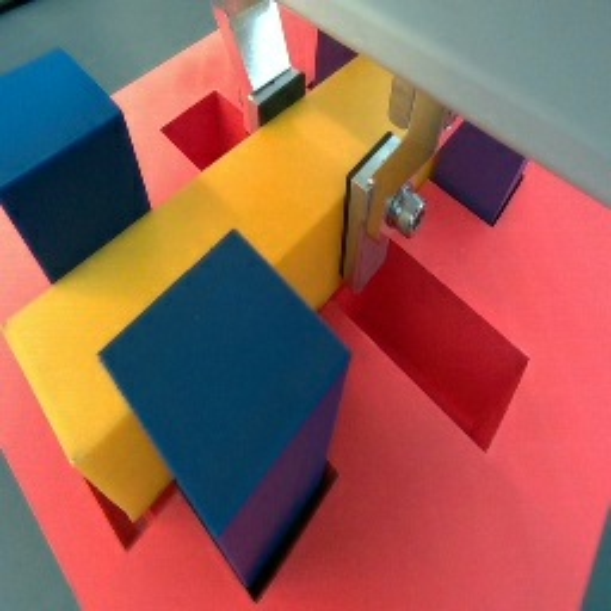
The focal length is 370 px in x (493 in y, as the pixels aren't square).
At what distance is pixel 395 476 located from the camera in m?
0.11

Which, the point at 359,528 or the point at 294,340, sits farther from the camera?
the point at 359,528

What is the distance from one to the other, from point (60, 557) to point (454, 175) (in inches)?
6.57

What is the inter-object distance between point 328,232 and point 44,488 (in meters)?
0.10

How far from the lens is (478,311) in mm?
135

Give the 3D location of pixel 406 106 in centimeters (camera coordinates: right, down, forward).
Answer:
(3.2, -4.4, 10.9)

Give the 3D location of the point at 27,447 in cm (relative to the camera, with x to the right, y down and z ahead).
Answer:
(-7.9, 3.1, 10.7)

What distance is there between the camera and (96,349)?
0.09 metres

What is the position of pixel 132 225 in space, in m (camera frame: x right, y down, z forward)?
(-0.047, -0.017, 0.105)

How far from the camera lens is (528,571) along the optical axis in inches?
3.92

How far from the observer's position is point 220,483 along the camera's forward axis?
0.174ft

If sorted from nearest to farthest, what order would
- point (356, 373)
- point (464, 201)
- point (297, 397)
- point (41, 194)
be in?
1. point (297, 397)
2. point (41, 194)
3. point (356, 373)
4. point (464, 201)

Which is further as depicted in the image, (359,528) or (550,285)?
(550,285)

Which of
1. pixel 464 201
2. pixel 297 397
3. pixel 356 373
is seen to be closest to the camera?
pixel 297 397

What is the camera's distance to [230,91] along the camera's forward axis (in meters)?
0.18

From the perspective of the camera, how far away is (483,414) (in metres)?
0.15

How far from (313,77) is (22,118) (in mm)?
139

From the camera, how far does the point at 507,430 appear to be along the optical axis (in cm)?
11.6

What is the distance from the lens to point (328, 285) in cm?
13.5

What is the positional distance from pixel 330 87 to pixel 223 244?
0.297ft

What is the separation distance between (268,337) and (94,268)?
60mm

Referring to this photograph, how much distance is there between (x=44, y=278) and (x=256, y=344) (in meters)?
0.11

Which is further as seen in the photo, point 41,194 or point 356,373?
point 356,373
